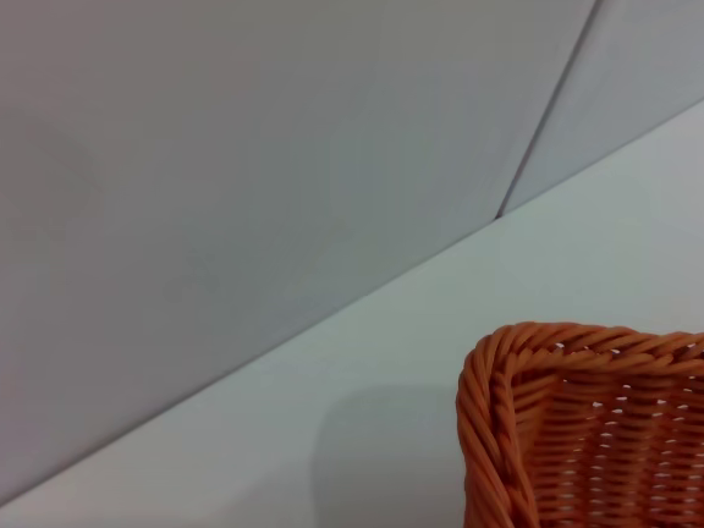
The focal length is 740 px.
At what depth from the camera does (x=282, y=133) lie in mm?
216

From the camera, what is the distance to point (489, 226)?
386 mm

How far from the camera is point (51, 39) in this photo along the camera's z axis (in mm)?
147

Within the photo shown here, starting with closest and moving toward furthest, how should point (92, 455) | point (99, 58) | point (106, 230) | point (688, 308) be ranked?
point (99, 58)
point (106, 230)
point (92, 455)
point (688, 308)

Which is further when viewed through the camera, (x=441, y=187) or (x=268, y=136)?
(x=441, y=187)

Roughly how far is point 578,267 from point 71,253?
0.867 ft

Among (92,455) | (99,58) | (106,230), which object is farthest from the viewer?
(92,455)

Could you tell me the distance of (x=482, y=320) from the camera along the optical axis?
346mm

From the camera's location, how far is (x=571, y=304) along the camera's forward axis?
36.2cm

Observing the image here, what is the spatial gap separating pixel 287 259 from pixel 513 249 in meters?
0.152

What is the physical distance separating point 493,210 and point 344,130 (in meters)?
0.157

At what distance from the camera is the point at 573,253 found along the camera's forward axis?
38.5cm

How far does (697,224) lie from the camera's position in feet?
1.366

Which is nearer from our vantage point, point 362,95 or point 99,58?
point 99,58

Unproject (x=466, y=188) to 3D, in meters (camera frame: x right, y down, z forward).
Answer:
(0.050, -0.033, 0.330)

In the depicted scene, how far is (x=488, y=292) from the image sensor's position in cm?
35.8

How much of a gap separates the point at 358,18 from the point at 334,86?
2.1 cm

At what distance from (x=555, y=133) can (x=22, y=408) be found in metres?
0.256

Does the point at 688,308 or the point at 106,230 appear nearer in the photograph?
the point at 106,230

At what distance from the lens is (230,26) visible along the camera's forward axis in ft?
0.573

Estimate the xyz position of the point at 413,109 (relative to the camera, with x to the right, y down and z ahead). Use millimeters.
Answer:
(21, -52, 254)

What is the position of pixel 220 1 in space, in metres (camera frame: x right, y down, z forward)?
(-0.029, -0.059, 0.168)

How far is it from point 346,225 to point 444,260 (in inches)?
3.89
